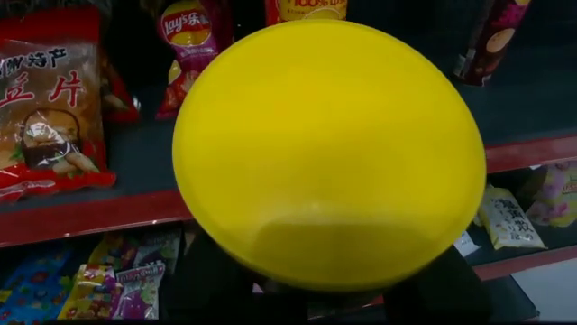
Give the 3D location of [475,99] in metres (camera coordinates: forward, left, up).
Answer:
(0.490, -0.317, 0.119)

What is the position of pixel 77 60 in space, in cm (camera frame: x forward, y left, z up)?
(39.1, 28.4, 14.8)

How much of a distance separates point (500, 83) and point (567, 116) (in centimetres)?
12.3

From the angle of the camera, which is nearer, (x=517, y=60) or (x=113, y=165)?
(x=113, y=165)

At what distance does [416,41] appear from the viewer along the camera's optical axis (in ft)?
2.012

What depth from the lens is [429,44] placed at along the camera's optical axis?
0.623 meters

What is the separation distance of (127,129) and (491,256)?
34.05 inches

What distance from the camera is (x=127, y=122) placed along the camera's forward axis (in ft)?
1.520

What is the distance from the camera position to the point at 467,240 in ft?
2.460

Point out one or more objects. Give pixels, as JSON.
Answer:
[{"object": "yellow-lidded chip can", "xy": [330, 153]}]

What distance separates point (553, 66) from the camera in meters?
0.582

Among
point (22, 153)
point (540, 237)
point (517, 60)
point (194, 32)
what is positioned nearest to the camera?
point (22, 153)

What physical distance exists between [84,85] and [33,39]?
0.316ft

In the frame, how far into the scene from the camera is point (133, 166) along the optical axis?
1.249 feet

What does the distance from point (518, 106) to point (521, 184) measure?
52.6 cm

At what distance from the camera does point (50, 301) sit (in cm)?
66.4

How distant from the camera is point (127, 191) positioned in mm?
346

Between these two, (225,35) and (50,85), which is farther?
(225,35)
